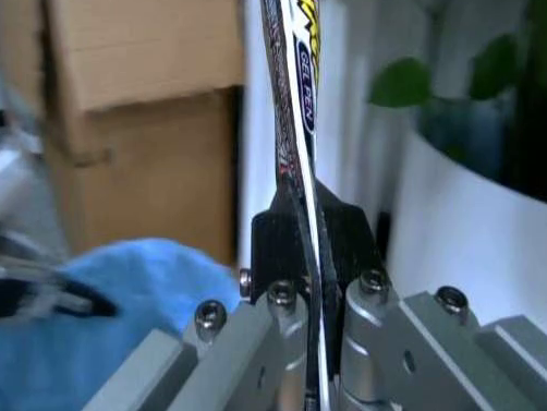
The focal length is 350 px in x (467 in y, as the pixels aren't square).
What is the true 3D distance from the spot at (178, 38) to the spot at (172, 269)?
About 40.5 centimetres.

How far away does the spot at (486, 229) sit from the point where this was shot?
About 40.8 centimetres.

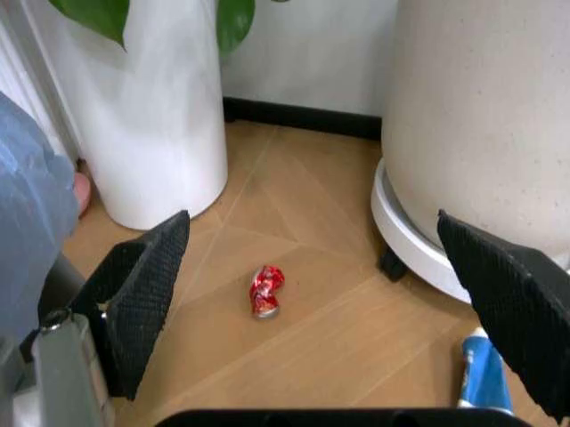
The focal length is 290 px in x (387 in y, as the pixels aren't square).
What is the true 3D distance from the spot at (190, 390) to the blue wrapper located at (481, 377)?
About 45.9 centimetres.

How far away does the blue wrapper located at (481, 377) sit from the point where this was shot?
About 43.0 centimetres.

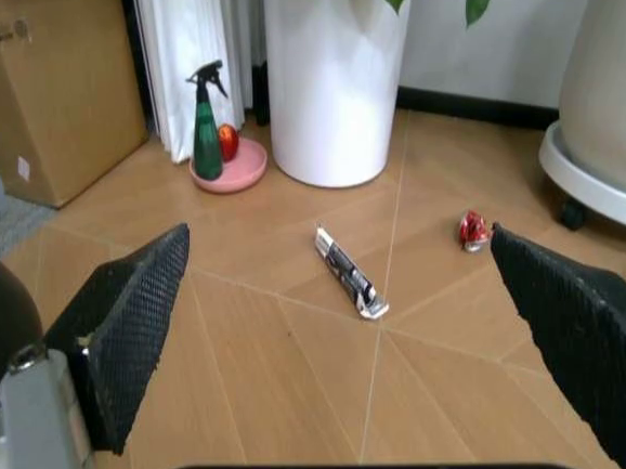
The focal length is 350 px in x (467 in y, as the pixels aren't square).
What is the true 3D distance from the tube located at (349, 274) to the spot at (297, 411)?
About 22.8 centimetres.

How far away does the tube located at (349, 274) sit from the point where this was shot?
About 69.5 centimetres.

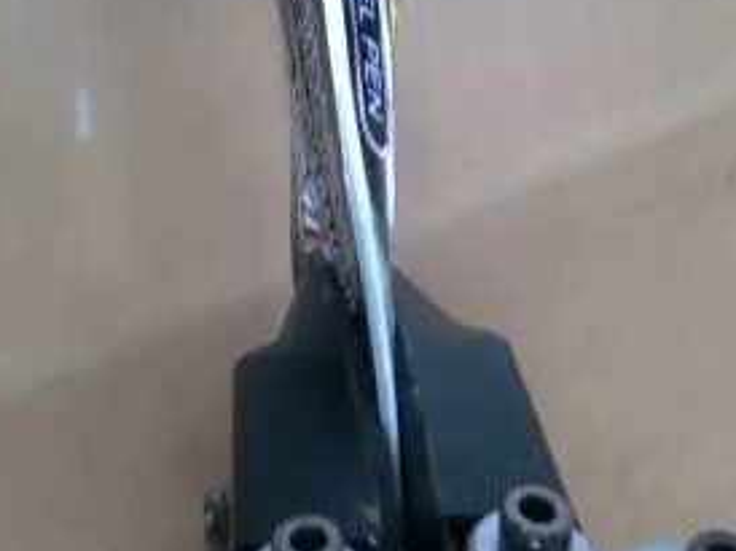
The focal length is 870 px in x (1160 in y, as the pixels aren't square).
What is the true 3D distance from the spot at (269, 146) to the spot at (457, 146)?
About 4.4 centimetres.

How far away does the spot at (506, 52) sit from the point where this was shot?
About 22.0 centimetres.

